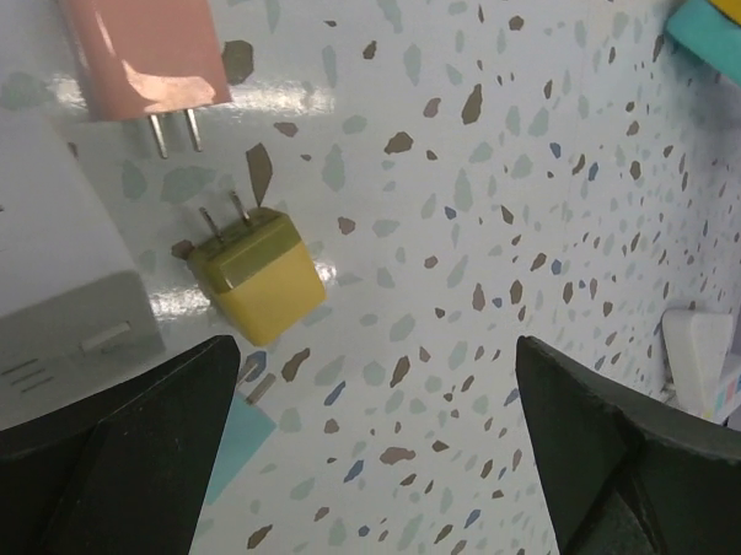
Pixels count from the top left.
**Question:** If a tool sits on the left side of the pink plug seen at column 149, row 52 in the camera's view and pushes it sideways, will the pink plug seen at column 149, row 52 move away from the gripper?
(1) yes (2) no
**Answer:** (2) no

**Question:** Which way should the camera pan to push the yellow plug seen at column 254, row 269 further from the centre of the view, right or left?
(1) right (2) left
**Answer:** (1) right

